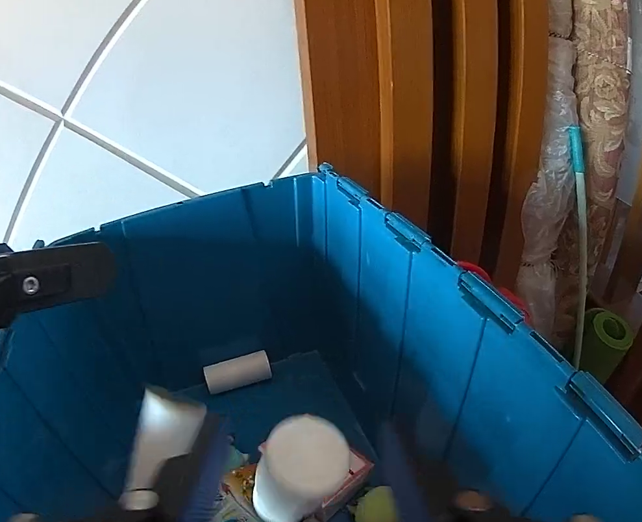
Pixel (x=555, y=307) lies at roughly 96.5 centimeters from the camera.
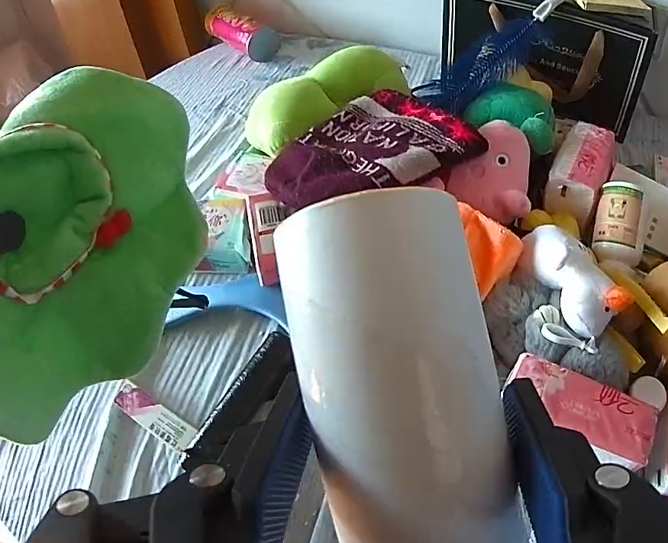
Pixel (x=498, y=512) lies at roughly 8.9 centimeters from the camera.
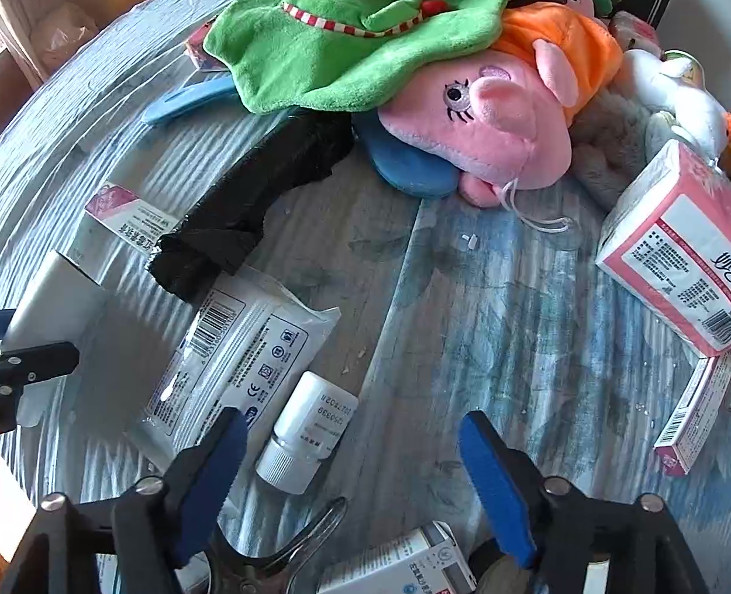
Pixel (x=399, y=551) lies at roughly 12.5 centimeters from the camera.
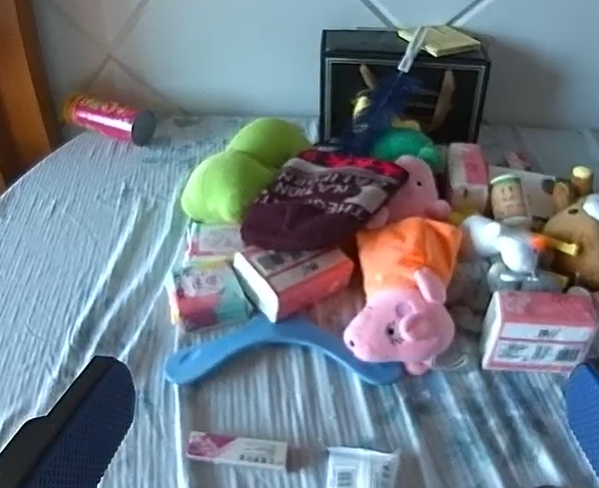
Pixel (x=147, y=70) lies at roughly 99.9 centimeters from the camera.
